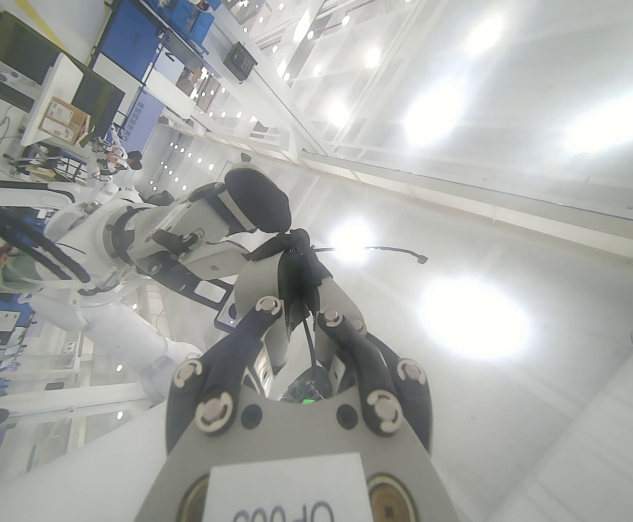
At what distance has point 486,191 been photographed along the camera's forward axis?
383.6 cm

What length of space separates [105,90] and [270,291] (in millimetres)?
3369

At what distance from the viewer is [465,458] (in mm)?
3832

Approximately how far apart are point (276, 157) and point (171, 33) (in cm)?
320.5

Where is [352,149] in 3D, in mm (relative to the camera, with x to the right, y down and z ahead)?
(1283, -2964, 5913)

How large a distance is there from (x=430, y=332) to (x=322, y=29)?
7688 millimetres

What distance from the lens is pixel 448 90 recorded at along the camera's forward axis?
4509mm

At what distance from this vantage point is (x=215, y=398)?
2.45 inches

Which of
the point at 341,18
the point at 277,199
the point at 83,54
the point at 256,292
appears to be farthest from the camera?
the point at 341,18

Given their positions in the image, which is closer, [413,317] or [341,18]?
[413,317]

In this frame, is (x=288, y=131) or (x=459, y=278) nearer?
(x=459, y=278)

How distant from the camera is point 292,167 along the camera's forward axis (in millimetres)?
6559

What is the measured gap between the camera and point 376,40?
5.24 meters

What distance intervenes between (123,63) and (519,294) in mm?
8591

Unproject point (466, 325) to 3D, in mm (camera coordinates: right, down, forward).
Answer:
(2975, 1215, 4063)

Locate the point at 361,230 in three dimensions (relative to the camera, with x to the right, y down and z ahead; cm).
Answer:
(142.1, -72.4, 550.7)

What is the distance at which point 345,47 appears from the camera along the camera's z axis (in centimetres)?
563.3

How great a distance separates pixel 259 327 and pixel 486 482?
19.364ft

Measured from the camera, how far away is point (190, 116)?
232.74 inches

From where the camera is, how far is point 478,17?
4.30 metres

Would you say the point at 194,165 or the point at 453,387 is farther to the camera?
the point at 194,165

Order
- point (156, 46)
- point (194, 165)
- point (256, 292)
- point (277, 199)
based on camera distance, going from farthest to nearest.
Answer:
point (194, 165) > point (156, 46) > point (277, 199) > point (256, 292)

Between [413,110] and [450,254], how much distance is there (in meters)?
3.31
